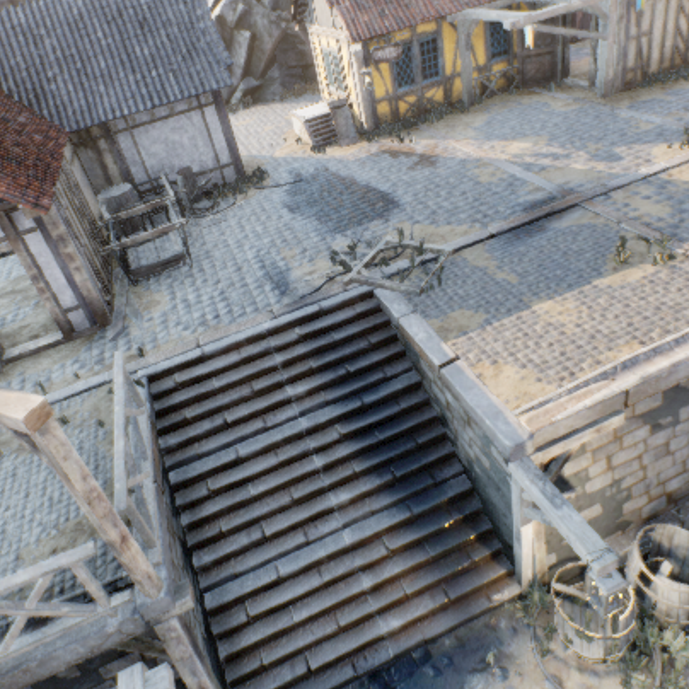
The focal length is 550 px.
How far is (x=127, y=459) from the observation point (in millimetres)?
6894

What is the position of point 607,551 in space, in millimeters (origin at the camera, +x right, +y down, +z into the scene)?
(2770, 2130, 6357)

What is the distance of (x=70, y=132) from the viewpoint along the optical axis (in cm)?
1234

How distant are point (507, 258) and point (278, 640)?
7327 mm

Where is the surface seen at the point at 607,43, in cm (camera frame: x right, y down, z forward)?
(721, -827, 1435)

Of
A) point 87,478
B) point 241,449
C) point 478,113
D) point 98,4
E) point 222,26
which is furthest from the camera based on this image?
point 222,26

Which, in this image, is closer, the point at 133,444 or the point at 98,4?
the point at 133,444

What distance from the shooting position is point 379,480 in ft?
30.6

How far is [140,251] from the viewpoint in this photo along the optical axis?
42.7 ft

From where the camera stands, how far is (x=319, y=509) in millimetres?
9130

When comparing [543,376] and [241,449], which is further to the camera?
[241,449]

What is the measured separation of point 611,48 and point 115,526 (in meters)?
16.4

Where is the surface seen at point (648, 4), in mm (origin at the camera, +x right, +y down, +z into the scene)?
(8267, -9265, 14144)

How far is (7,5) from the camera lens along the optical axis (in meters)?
12.2

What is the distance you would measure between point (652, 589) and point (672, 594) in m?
0.39

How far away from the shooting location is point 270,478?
30.4 ft

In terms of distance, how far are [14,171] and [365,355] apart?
6.95m

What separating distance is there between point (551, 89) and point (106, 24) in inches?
516

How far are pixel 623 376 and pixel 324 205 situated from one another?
8.07 metres

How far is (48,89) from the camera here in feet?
40.3

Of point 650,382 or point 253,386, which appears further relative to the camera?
point 253,386

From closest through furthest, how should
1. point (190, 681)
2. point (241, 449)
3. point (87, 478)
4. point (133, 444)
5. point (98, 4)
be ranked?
point (87, 478) → point (190, 681) → point (133, 444) → point (241, 449) → point (98, 4)

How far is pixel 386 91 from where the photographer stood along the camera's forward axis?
15.9 m
